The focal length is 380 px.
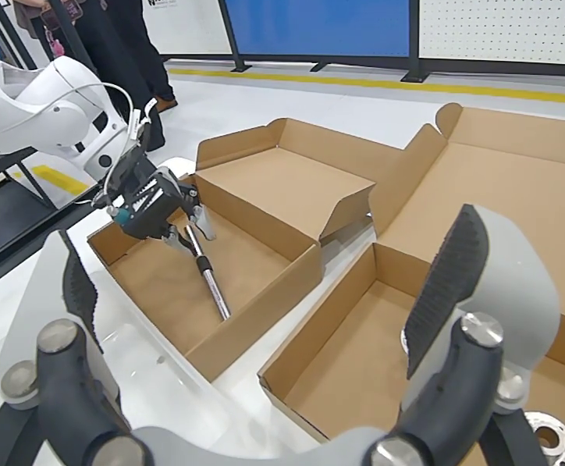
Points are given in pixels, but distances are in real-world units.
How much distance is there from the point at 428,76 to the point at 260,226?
1.916 m

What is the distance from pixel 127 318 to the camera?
0.525 metres

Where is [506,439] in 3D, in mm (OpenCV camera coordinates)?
(44, 41, 79)

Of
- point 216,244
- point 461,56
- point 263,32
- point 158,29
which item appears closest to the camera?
point 216,244

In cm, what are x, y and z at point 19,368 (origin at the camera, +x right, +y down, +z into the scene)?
(-5.5, 2.8, 7.8)

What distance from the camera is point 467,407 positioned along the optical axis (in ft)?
0.233

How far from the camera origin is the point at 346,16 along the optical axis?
2048 millimetres

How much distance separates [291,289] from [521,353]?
402 millimetres

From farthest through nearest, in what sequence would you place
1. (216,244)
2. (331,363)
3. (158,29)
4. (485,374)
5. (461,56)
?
(158,29) → (461,56) → (216,244) → (331,363) → (485,374)

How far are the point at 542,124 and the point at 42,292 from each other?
0.570 metres

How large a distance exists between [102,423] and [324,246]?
1.609ft

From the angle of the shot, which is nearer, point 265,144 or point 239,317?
point 239,317

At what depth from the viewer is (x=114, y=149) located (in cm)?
44.1

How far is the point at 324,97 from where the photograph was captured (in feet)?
6.923

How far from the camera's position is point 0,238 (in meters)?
1.212

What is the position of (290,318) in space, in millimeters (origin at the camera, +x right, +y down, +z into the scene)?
(6, 109, 487)

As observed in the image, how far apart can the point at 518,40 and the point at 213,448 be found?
2072 mm

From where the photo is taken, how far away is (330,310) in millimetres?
425

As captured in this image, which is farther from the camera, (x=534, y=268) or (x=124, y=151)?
(x=124, y=151)

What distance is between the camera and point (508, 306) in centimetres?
8.2

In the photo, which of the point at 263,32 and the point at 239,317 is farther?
the point at 263,32

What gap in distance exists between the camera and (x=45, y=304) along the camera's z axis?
87mm

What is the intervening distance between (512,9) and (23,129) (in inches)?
80.00
